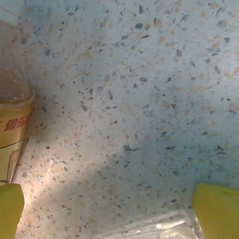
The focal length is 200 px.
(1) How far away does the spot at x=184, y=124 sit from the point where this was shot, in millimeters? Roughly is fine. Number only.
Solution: 91
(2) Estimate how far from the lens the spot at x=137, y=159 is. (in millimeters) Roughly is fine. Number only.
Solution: 99
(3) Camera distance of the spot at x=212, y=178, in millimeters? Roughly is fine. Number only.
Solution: 91
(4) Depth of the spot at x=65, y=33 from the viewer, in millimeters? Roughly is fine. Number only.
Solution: 100
